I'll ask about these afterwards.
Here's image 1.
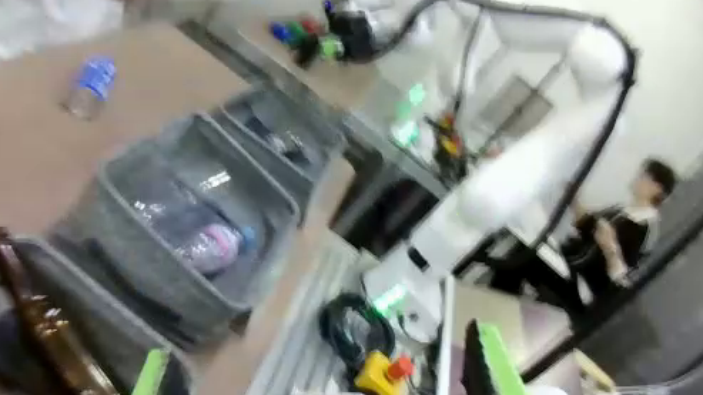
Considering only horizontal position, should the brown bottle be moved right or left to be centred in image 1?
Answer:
right
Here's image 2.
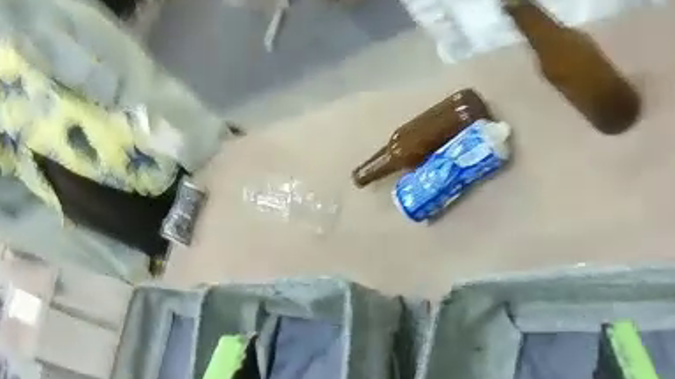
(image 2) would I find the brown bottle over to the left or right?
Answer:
right
